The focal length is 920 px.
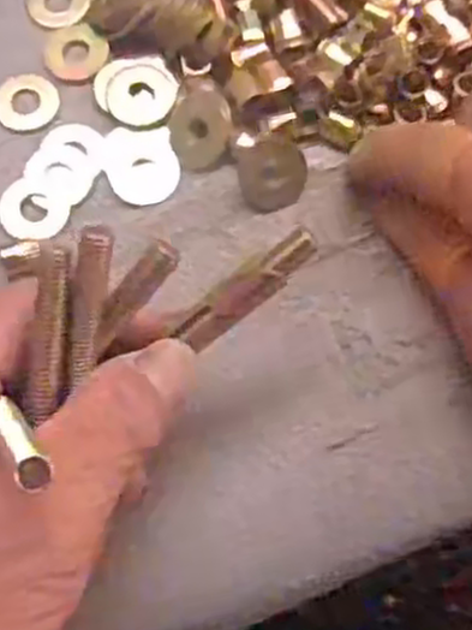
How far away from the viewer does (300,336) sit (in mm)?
260

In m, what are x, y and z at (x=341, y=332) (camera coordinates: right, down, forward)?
(0.030, 0.005, 0.263)

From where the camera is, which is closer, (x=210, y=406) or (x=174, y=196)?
(x=210, y=406)

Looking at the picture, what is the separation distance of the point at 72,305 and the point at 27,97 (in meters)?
0.109

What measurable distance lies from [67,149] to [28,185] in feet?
0.054

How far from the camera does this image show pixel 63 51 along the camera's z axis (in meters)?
0.285

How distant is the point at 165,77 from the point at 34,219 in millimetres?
60

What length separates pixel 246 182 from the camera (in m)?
0.269

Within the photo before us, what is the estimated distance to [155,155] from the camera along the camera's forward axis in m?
0.272

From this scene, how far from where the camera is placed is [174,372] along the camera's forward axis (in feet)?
0.693

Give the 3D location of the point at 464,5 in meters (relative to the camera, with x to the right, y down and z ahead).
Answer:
(0.070, -0.095, 0.280)

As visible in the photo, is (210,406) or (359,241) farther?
(359,241)

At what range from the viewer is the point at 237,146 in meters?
0.267

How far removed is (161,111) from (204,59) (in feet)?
0.067

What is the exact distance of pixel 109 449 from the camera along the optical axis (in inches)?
7.13

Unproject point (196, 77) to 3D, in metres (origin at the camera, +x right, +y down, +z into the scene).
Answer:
(-0.012, -0.073, 0.279)

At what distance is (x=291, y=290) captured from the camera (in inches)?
10.36

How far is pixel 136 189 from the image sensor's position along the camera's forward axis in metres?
0.270

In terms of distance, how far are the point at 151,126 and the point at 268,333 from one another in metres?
0.074

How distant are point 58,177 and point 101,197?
0.015 metres

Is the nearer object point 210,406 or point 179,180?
point 210,406
